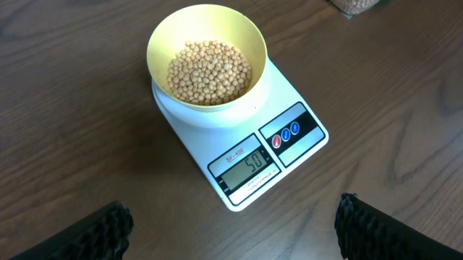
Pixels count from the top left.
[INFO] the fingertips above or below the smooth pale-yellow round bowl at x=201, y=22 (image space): Below
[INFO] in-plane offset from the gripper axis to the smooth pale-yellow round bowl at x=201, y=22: Left by 4 centimetres, then up by 7 centimetres
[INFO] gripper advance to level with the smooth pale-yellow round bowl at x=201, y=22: 22 centimetres
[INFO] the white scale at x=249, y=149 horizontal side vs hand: Right
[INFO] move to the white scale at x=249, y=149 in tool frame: Right by 2 centimetres, then down by 7 centimetres, then forward by 16 centimetres
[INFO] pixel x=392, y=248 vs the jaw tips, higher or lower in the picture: Lower
